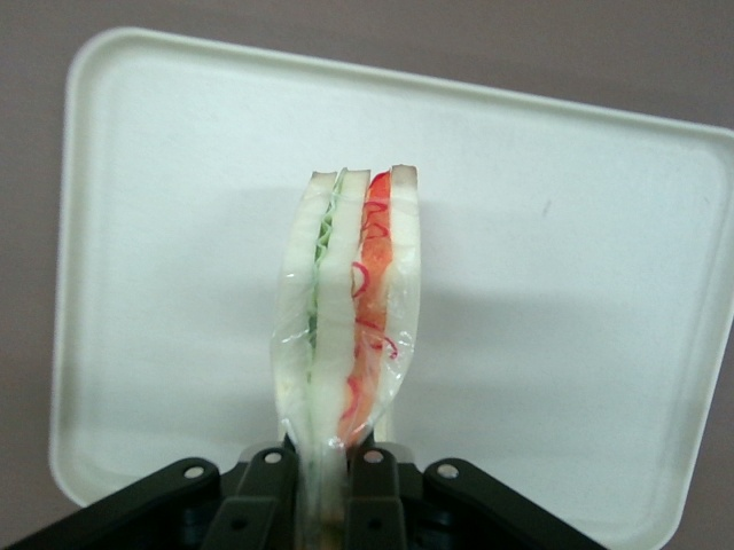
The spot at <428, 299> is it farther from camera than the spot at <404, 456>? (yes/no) yes
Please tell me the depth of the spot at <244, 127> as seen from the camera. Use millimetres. ~238 mm
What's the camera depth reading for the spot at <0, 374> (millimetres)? ~253 mm
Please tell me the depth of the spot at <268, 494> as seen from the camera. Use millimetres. ~101 mm
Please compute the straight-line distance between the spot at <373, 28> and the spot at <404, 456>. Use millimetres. ~214 mm
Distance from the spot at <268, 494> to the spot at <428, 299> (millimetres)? ~169 mm
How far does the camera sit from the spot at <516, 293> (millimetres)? ~258 mm
